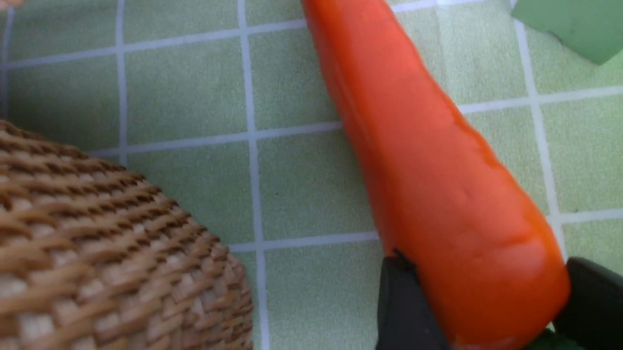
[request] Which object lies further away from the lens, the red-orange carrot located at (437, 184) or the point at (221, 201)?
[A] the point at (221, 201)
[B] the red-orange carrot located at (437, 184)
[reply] A
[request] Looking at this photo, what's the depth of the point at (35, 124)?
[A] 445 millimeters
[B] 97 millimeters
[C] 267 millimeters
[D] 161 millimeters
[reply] D
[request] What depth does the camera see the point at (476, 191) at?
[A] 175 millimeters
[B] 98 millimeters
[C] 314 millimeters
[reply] B
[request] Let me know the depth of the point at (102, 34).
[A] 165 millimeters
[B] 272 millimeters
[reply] A
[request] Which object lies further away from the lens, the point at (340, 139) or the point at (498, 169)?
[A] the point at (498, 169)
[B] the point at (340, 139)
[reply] B
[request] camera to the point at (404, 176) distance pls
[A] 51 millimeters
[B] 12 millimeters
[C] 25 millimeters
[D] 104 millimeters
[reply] D
